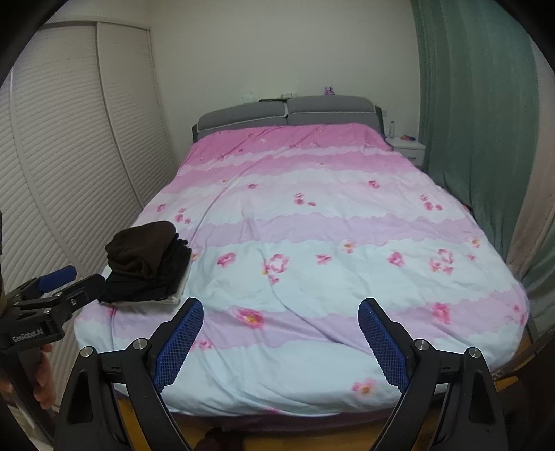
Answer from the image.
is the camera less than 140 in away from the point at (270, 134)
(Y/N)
Y.

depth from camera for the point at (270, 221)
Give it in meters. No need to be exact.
0.81 m.

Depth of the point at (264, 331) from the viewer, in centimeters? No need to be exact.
51 cm.

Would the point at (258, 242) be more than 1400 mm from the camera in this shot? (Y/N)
N.

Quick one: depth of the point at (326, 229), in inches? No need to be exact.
29 in.

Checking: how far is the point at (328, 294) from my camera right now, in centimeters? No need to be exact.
56 cm.

